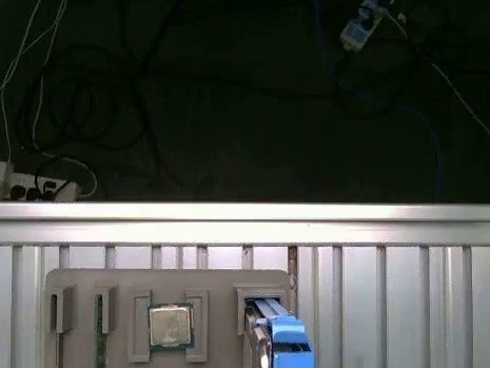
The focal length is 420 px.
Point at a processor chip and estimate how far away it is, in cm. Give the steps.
Pixel: (170, 322)
Endpoints: (149, 326), (192, 326)
Size in the image = 192 - 149 = 43 px
True size ≈ 3.5 cm
Depth = focal length × true size / size in the image = 420 × 3.5 / 43 = 34.2 cm
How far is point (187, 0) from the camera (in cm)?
119.1
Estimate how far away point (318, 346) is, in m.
0.36
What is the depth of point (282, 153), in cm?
120.1
